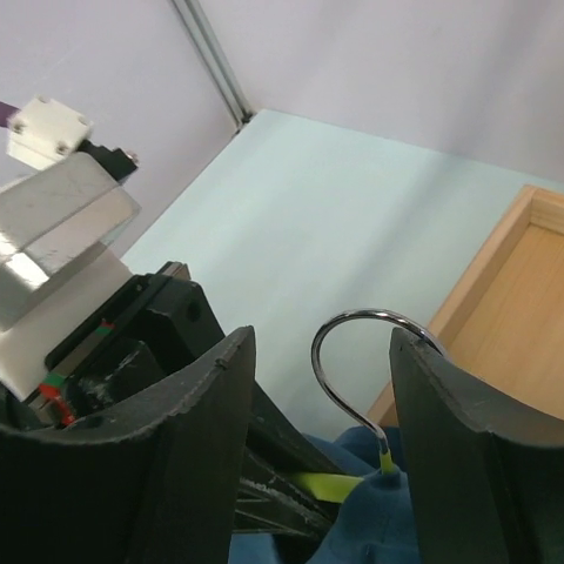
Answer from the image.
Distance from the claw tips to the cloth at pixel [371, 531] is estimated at 6.8 centimeters.
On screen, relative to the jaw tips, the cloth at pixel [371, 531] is lower.
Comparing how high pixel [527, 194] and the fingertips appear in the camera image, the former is higher.
